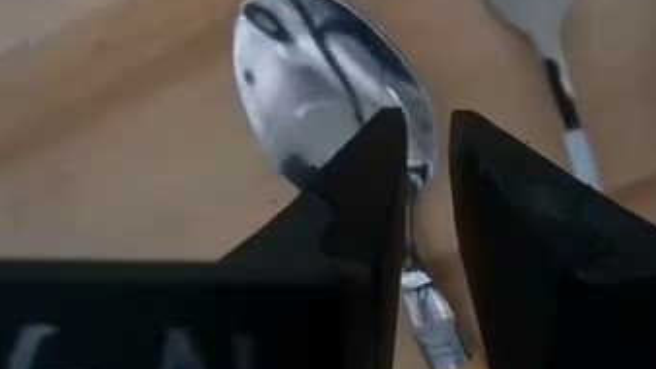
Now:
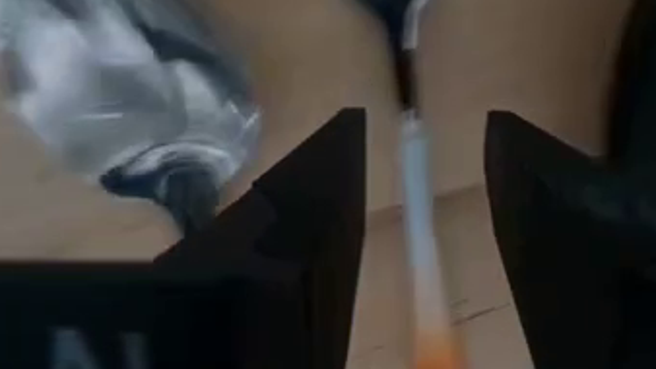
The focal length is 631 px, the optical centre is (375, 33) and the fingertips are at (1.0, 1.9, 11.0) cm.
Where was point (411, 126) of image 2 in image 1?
[569, 126]
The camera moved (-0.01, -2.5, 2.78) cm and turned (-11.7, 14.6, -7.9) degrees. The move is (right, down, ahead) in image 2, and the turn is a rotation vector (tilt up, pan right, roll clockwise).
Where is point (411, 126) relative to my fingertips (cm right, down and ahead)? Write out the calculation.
In image 1: (569, 126)
Lens distortion: small
With the camera's turn undone = (569, 126) rotated by (11.7, -14.6, 7.9) degrees = (396, 9)
Disparity in y = 9 - 126 = -117 px
Pixels from centre = 9 - 33 = -24 px
Depth = (focal length * move down - pixels from centre * move ahead) / disparity = (631 * (-2.5) - (-24) * 2.78) / (-117) = (-1577.5 - (-66.72)) / (-117) = -1510.78 / (-117) = 12.9 cm
Right of the camera = (x - centre x) * depth / focal length = (411 - 375) * 12.9 / 631 = 0.7 cm
Down from the camera = (y - centre y) * depth / focal length = (126 - 33) * 12.9 / 631 = 1.9 cm
From the fingertips = (right, down, depth) - fingertips = (0.7, 1.9, 12.9) - (1.0, 1.9, 11.0) = (-0.3, 0.0, 1.9) cm
Is that point where the fingertips would close? no
